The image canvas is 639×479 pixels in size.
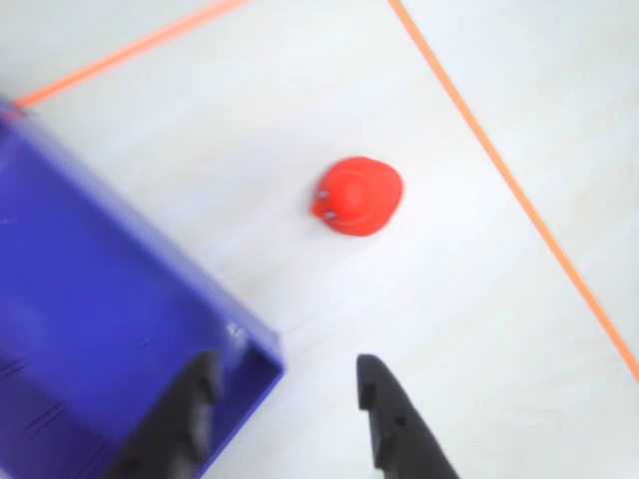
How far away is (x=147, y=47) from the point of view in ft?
0.74

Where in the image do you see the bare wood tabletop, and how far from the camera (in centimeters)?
(301, 120), 23.3 centimeters

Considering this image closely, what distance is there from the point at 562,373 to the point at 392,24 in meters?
0.27

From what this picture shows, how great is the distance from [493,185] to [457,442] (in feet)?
0.57

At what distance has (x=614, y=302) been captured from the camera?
0.24 meters

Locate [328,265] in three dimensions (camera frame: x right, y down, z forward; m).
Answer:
(0.025, 0.003, 0.231)

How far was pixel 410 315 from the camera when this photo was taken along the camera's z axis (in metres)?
0.23

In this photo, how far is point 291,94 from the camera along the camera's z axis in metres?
0.23

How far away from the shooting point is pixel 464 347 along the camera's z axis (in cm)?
23.3

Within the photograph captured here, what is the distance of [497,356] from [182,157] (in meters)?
0.25

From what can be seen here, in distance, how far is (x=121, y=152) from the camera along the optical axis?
22.3cm

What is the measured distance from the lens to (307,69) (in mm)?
235

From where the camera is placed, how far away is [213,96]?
0.23 metres

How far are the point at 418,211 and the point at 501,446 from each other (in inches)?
6.41

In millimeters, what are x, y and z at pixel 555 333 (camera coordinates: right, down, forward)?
(183, 50, 240)
